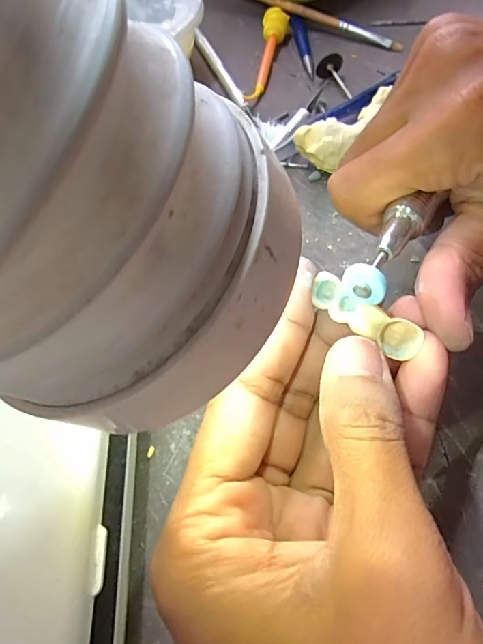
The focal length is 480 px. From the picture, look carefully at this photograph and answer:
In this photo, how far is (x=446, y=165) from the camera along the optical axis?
0.134m

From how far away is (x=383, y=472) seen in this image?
0.105m

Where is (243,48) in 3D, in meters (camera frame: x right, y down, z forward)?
(0.002, -0.187, 0.311)

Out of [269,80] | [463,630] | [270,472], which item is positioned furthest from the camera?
[269,80]

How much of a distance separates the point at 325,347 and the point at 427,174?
0.199ft

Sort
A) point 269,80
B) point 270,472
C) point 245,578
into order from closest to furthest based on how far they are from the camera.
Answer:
1. point 245,578
2. point 270,472
3. point 269,80

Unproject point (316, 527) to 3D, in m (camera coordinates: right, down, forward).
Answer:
(0.021, 0.054, 0.134)

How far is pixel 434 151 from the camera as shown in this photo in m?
0.133

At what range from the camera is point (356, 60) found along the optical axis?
0.289 m

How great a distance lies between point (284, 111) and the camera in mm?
274

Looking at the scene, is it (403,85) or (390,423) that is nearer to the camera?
(390,423)

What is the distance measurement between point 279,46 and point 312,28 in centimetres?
3.1

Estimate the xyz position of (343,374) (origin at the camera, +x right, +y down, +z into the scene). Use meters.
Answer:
(0.027, 0.013, 0.127)

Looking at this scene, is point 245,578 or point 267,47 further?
point 267,47

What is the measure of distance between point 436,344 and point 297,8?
11.03 inches

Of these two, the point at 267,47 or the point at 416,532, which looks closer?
the point at 416,532

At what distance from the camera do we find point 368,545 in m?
0.095

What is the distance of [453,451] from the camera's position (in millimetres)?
167

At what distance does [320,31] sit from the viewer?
310 mm

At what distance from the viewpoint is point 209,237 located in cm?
6.4

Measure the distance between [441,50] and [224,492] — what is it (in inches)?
5.44

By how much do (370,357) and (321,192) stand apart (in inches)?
5.14

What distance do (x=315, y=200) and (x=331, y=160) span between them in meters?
0.021
